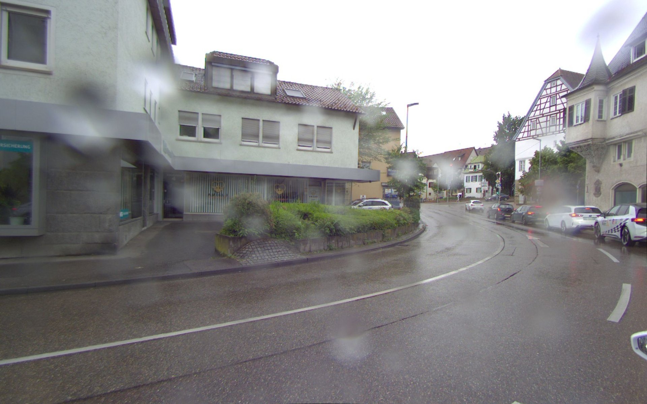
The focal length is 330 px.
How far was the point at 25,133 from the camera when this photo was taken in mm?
7750

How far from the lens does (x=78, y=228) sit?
8.45 metres

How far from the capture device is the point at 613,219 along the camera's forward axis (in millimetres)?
13111

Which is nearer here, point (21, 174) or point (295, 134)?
point (21, 174)

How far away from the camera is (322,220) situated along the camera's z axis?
10.9 meters

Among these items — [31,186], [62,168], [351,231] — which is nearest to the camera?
[31,186]

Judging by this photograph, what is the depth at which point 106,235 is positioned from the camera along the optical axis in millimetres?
8648

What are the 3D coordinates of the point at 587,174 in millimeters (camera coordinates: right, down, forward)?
(19260, -2096, 24467)

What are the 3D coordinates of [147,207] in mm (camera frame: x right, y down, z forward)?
(-9113, 161, 16949)

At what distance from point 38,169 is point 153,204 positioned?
9255 millimetres

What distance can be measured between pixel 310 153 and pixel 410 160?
583cm

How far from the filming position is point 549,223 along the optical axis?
65.2 ft

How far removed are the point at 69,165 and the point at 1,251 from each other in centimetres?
245

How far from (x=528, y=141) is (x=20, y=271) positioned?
196ft

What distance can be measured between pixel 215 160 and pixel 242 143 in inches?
78.1

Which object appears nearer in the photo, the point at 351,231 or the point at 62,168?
the point at 62,168

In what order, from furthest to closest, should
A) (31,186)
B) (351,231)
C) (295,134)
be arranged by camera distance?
(295,134)
(351,231)
(31,186)

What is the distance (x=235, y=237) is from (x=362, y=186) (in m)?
25.9

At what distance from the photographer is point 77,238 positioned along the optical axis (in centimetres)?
844

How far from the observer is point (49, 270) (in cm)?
706

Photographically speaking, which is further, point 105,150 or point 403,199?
point 403,199

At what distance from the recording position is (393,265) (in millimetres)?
14940

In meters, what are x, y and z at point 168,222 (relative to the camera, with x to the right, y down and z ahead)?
(-7.25, 0.81, 15.32)
